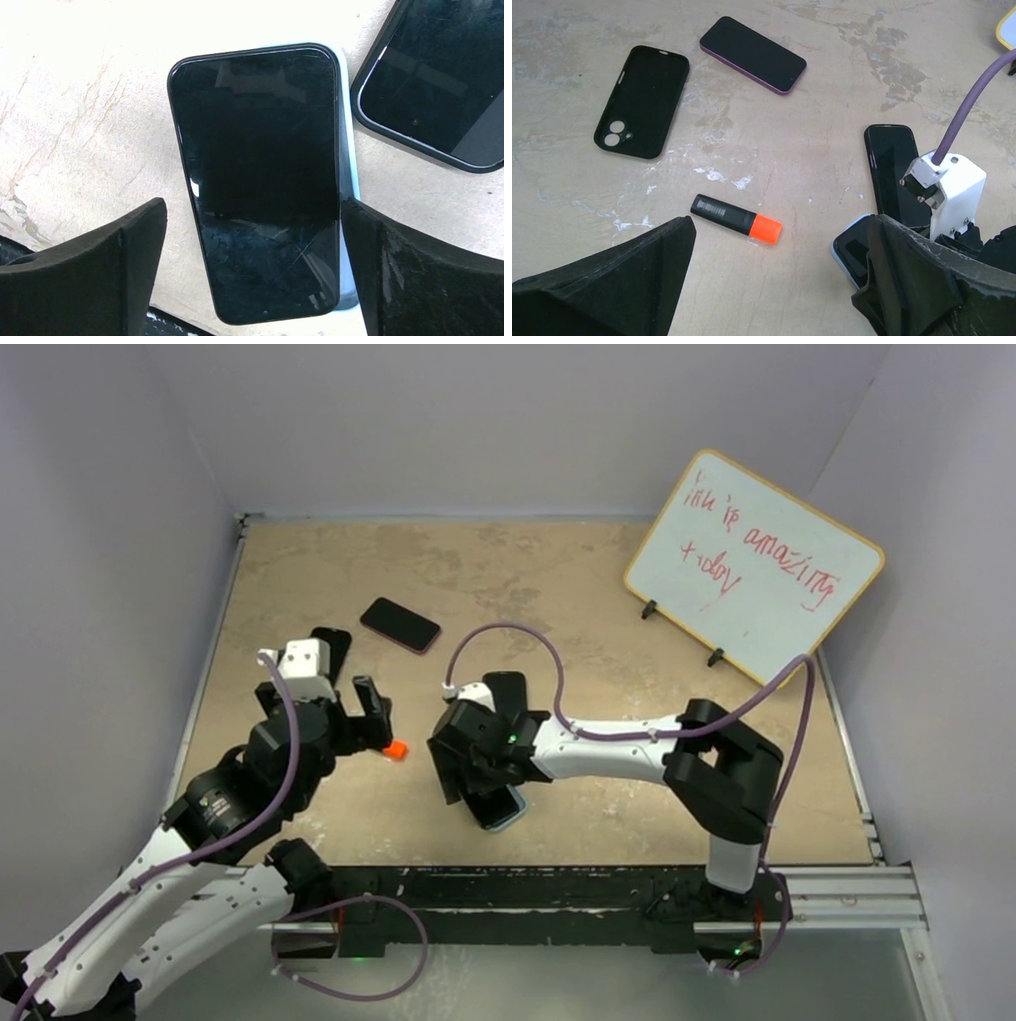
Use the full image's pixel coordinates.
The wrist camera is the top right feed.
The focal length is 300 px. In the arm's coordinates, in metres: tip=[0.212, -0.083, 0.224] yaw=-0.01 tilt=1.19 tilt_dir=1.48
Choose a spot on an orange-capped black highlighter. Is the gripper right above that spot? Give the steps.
Orange-capped black highlighter: at (737, 219)
Spot straight below the gripper: (755, 256)
Error right in the image ≈ -0.022 m
Error up in the image ≈ 0.039 m
Image right, in the arm's axes = (cos(yaw), sin(yaw)) = (cos(-0.01), sin(-0.01)) = (1.000, -0.010)
Image up, in the arm's axes = (-sin(yaw), cos(yaw)) = (0.010, 1.000)
Move = error right · image right + error up · image up = -0.022 · (1.000, -0.010) + 0.039 · (0.010, 1.000) = (-0.022, 0.039) m
New position = tip + move = (0.212, -0.083) + (-0.022, 0.039) = (0.190, -0.044) m
Distance to move = √((-0.022)² + 0.039²) = 0.045 m
Lined up (within 0.02 m)? 0.045 ≥ 0.02, so no
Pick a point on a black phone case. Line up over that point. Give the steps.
Black phone case: at (643, 101)
Spot straight below the gripper: (755, 256)
Error right in the image ≈ -0.149 m
Error up in the image ≈ 0.182 m
Image right, in the arm's axes = (cos(yaw), sin(yaw)) = (cos(-0.01), sin(-0.01)) = (1.000, -0.010)
Image up, in the arm's axes = (-sin(yaw), cos(yaw)) = (0.010, 1.000)
Move = error right · image right + error up · image up = -0.149 · (1.000, -0.010) + 0.182 · (0.010, 1.000) = (-0.147, 0.183) m
New position = tip + move = (0.212, -0.083) + (-0.147, 0.183) = (0.065, 0.100) m
Distance to move = √((-0.147)² + 0.183²) = 0.235 m
Lined up before moving (within 0.02 m)? 0.235 ≥ 0.02, so no
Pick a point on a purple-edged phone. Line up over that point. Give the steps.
Purple-edged phone: at (753, 53)
Spot straight below the gripper: (755, 256)
Error right in the image ≈ -0.018 m
Error up in the image ≈ 0.278 m
Image right, in the arm's axes = (cos(yaw), sin(yaw)) = (cos(-0.01), sin(-0.01)) = (1.000, -0.010)
Image up, in the arm's axes = (-sin(yaw), cos(yaw)) = (0.010, 1.000)
Move = error right · image right + error up · image up = -0.018 · (1.000, -0.010) + 0.278 · (0.010, 1.000) = (-0.015, 0.278) m
New position = tip + move = (0.212, -0.083) + (-0.015, 0.278) = (0.197, 0.195) m
Distance to move = √((-0.015)² + 0.278²) = 0.278 m
Lined up before moving (within 0.02 m)? 0.278 ≥ 0.02, so no
